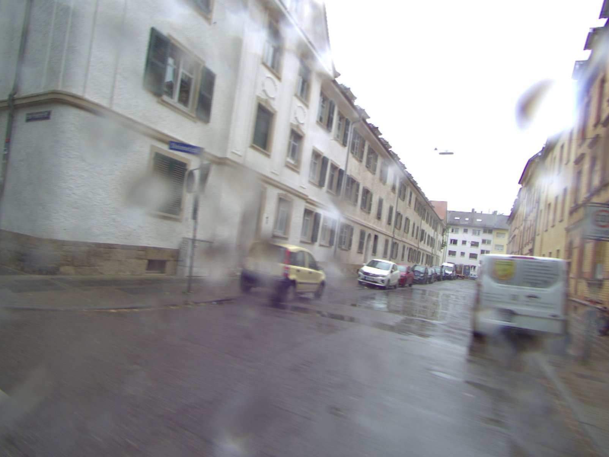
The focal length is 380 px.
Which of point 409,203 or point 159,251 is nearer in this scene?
point 159,251

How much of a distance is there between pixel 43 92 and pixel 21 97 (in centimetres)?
95

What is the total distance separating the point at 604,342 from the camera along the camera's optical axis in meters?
9.67

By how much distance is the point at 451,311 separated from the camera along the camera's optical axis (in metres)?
12.7

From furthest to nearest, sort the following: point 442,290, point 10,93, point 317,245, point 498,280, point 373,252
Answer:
point 373,252, point 442,290, point 317,245, point 10,93, point 498,280

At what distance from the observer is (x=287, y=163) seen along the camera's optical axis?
16.0 meters

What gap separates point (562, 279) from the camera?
7.73 metres

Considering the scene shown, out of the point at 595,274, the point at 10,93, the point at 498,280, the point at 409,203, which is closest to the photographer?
the point at 498,280

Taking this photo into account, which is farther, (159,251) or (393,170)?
(393,170)

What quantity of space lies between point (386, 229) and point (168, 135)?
26465 millimetres

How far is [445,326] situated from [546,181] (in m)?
26.7

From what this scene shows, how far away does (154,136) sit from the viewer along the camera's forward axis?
10.2 metres

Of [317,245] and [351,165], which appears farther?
[351,165]

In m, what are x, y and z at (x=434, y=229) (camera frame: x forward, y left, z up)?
(65.22, -22.62, -0.24)

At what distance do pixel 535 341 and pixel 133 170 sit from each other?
420 inches

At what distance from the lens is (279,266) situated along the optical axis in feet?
32.9

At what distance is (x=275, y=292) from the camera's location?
10864mm

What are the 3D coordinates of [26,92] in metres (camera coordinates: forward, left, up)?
(8.77, 6.43, 3.02)

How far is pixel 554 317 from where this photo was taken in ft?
25.1

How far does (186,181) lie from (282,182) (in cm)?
513

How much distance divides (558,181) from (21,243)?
27646 millimetres

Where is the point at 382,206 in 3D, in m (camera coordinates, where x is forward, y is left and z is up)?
(31.46, -6.50, 1.76)

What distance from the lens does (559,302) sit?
25.2 feet
